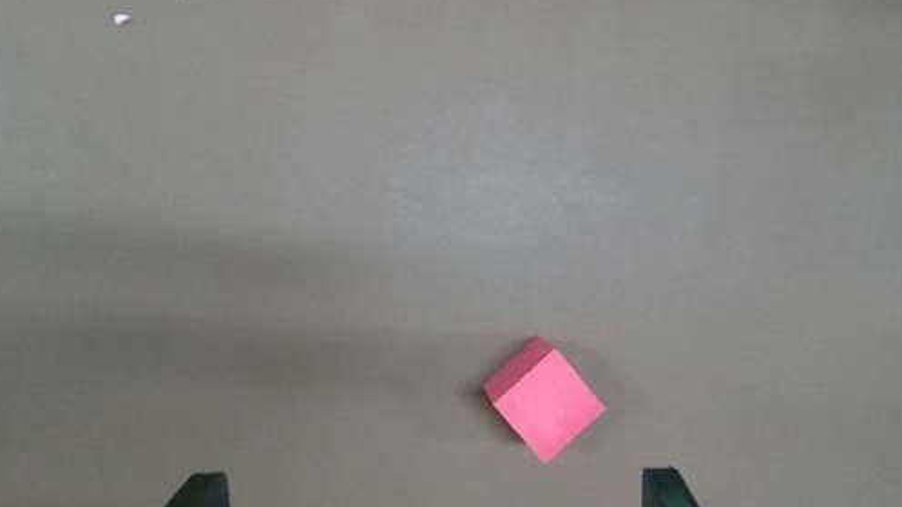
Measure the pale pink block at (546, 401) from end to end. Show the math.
Physical size ≈ 7.4 cm
Endpoints: (509, 360), (577, 436)
Apparent size = √((577 - 509)² + (436 - 360)²) = 102 px
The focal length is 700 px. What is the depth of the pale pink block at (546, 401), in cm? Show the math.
Depth = focal length · physical size / apparent size = 700 · 7.4 / 102 = 50.8 cm
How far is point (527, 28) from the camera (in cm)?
55.5
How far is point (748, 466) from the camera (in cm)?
57.9
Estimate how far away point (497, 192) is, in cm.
55.2
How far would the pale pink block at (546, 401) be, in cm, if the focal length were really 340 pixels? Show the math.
Depth = focal length · physical size / apparent size = 340 · 7.4 / 102 = 24.7 cm
